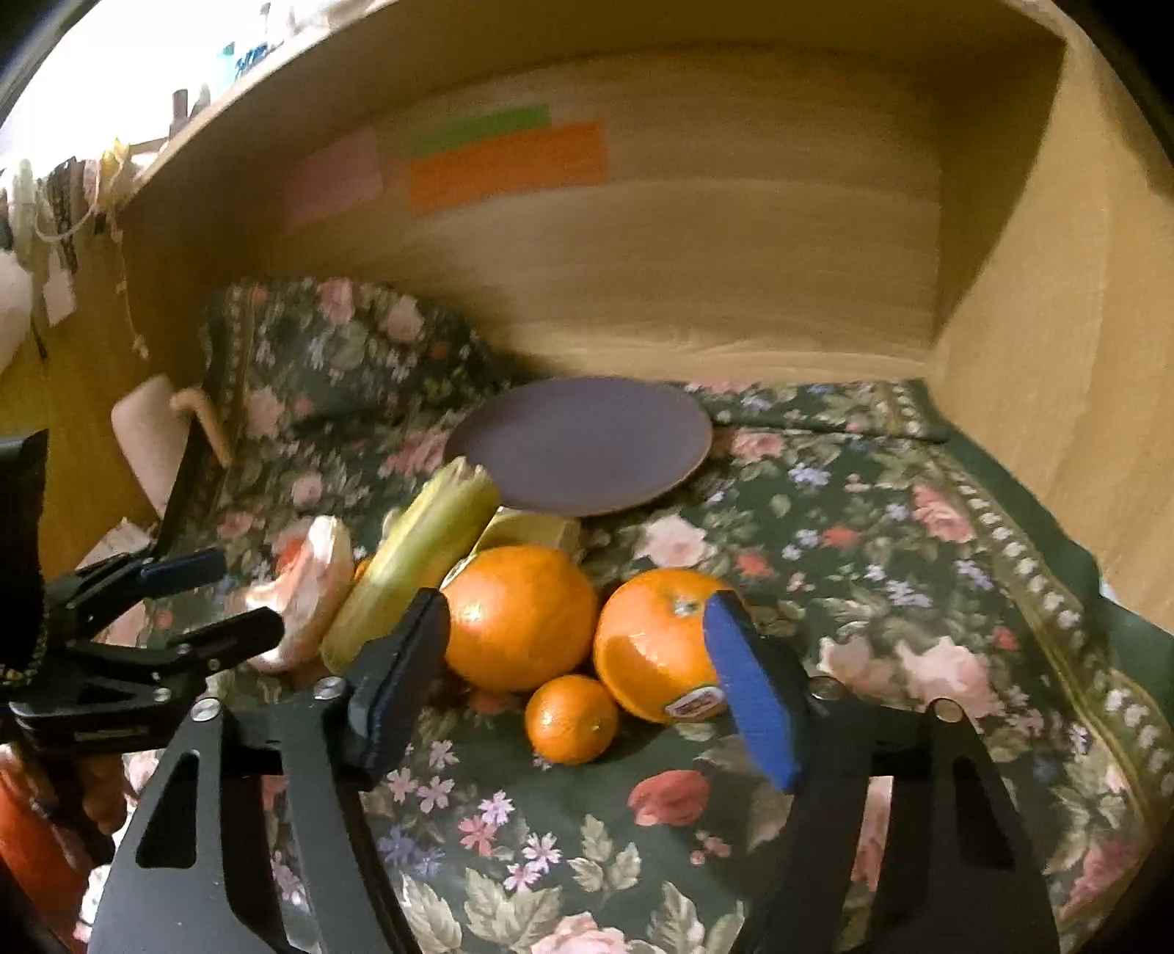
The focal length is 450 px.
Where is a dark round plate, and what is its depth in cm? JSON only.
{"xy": [564, 445], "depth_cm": 33.6}
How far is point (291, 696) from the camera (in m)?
0.173
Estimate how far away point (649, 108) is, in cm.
28.1
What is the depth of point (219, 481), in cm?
35.4
